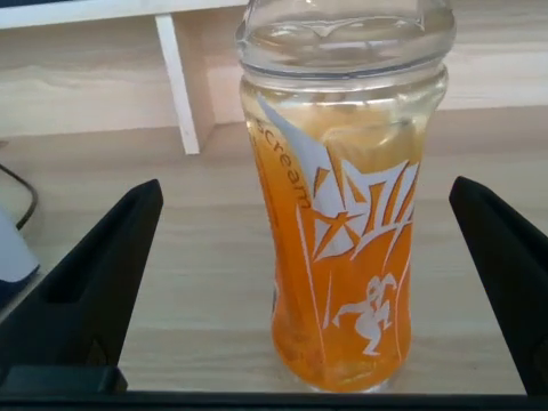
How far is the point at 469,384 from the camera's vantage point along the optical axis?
0.622 ft

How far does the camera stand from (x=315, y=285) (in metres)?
0.14

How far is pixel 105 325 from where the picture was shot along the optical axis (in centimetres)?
8.1

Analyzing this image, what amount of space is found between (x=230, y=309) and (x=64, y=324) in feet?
0.61

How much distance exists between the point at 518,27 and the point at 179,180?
1.383 ft

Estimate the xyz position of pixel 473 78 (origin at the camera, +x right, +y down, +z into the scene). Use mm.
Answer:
(248, -158, 455)

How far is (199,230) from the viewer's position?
0.33 m

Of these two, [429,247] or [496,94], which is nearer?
[429,247]

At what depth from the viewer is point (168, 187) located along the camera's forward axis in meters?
0.40

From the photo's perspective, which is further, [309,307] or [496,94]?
[496,94]

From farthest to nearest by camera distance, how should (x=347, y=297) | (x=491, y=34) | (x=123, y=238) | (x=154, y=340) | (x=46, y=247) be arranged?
(x=491, y=34) > (x=46, y=247) > (x=154, y=340) > (x=347, y=297) > (x=123, y=238)

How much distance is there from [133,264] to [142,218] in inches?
0.49

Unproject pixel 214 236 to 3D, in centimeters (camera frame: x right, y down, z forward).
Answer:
(-5.0, 2.6, 31.5)

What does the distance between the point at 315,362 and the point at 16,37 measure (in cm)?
58.3

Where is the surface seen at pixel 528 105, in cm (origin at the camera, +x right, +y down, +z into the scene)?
(32.6, -12.8, 46.8)

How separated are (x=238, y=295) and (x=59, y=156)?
378 millimetres

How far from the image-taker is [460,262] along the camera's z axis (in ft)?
0.85

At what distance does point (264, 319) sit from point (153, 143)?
0.34m

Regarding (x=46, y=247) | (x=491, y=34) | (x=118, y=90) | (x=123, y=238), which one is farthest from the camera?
(x=118, y=90)

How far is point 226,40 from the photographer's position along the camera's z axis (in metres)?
0.46

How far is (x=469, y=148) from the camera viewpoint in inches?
15.44

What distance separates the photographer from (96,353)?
7.6cm

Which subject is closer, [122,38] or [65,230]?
[65,230]
